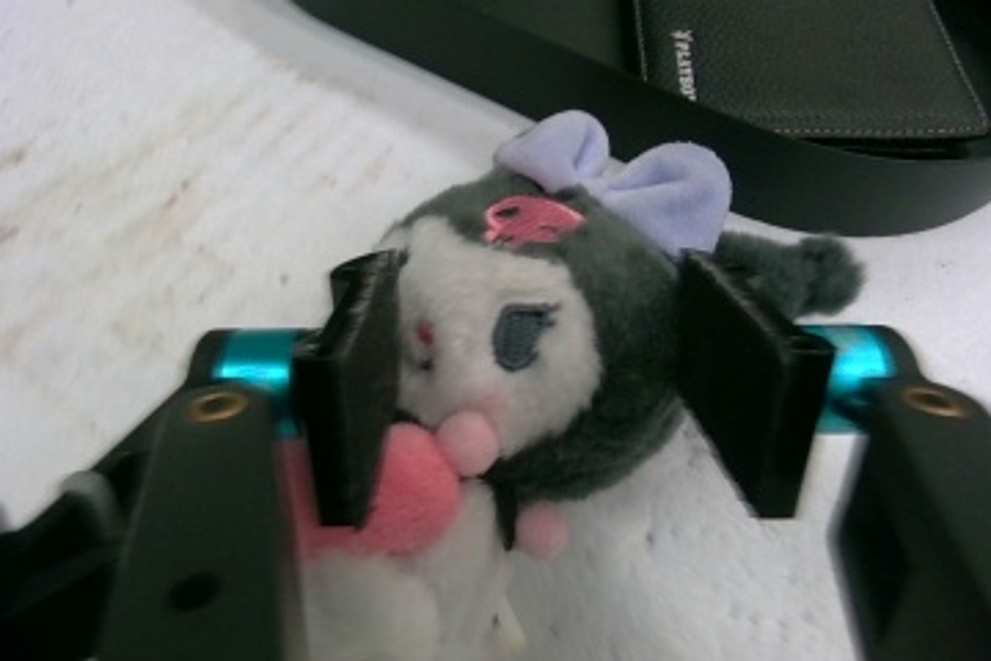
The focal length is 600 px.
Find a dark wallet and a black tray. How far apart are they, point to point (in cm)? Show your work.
Dark wallet: pixel (827, 70), depth ≈ 18.1 cm
Black tray: pixel (535, 53), depth ≈ 17.1 cm
Offset in the image plane ≈ 8.9 cm
Depth offset = 18.1 − 17.1 = 1.0 cm
Distance = √(offset in the image plane² + depth offset²) = √(8.9² + 1.0²) = 9.0 cm
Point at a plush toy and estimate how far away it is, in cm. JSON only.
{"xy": [543, 318], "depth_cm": 9.4}
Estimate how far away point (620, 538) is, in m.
0.129
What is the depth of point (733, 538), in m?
0.129
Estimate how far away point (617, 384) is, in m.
0.097
